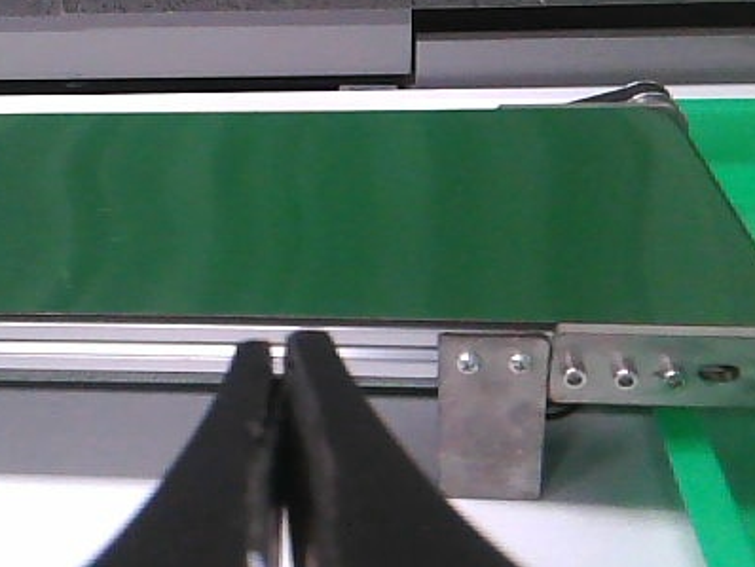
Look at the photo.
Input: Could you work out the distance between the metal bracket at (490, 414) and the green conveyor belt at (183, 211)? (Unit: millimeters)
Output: 133 millimetres
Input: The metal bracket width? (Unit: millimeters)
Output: 33 millimetres
